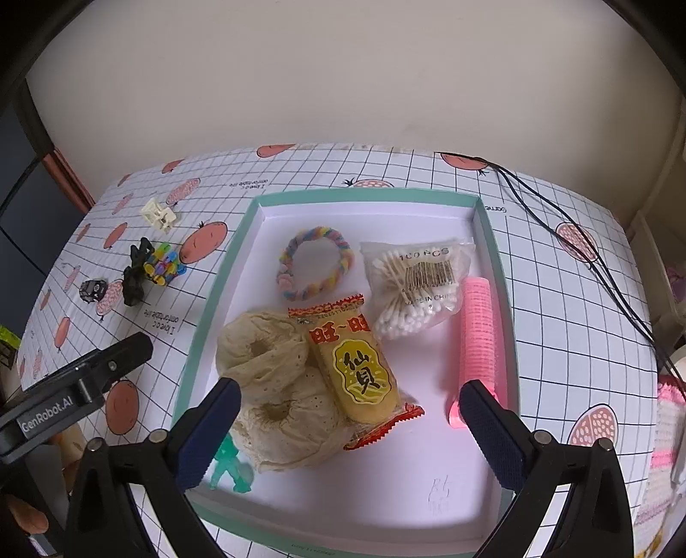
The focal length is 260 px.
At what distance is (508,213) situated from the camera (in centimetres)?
24.1

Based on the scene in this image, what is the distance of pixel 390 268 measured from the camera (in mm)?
192

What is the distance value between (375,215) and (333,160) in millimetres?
135

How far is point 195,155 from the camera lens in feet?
1.453

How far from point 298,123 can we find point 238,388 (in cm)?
44.9

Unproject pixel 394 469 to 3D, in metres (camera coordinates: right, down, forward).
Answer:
(0.030, 0.108, 0.145)

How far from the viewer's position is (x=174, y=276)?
25.3 cm

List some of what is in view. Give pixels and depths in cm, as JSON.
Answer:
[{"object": "green figurine", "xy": [230, 468], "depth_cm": 14.9}, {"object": "teal-rimmed white tray", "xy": [223, 274], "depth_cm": 21.3}, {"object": "yellow snack packet", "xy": [358, 369], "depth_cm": 15.1}, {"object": "pink hair roller", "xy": [476, 343], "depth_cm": 15.5}, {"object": "pastel scrunchie", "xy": [315, 263], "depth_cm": 22.7}]

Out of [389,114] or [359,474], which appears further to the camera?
[389,114]

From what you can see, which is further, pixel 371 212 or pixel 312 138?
pixel 312 138

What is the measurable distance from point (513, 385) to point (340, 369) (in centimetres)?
11.0

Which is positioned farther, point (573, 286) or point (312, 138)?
point (312, 138)

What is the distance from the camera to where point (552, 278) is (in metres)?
0.196

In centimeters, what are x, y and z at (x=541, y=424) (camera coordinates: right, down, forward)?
(14.4, 9.0, 14.1)

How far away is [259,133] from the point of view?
409mm

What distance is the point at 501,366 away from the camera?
0.150m

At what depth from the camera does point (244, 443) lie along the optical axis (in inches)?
5.71

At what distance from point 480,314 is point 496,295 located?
1.01 inches
